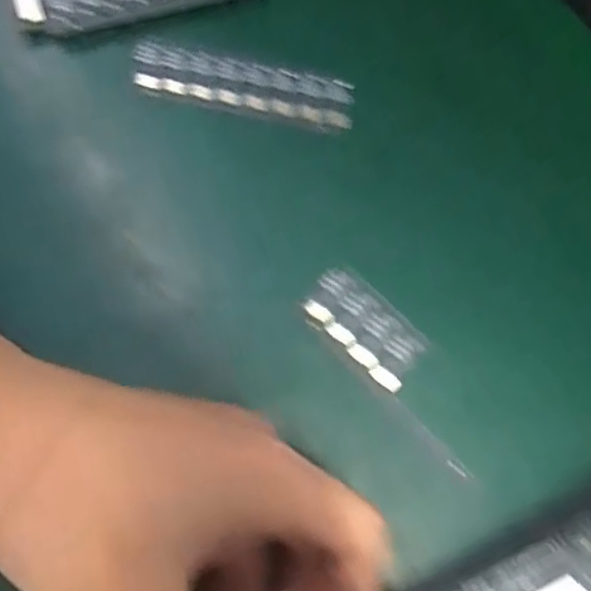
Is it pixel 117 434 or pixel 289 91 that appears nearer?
pixel 117 434

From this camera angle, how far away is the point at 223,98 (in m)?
0.308

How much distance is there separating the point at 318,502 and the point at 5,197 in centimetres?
29.6

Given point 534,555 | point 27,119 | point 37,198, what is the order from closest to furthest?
point 534,555 < point 27,119 < point 37,198

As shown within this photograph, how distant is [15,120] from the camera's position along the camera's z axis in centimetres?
36.7

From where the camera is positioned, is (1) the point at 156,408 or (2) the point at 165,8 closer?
(1) the point at 156,408

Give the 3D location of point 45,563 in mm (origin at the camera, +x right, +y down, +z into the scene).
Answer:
(-70, 75, 197)

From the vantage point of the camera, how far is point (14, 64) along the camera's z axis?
1.085ft

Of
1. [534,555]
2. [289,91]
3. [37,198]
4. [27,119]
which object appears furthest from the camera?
[37,198]

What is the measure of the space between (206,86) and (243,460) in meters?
0.179

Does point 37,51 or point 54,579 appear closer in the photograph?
point 54,579

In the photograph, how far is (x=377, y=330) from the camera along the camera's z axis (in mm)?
284

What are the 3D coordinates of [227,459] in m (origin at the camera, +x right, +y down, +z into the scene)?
(-0.020, 0.047, 0.204)

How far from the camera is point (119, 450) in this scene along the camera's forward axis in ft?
0.652

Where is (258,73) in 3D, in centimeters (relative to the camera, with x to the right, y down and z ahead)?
(-1.7, -9.9, 31.4)

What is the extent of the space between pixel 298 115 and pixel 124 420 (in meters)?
0.160

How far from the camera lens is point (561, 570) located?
0.781ft

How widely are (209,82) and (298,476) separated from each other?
186 millimetres

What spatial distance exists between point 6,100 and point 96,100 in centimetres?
4.6

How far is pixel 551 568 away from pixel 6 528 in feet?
0.562

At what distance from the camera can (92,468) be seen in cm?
19.7

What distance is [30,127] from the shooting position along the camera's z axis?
372 millimetres

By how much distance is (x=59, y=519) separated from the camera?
0.196m
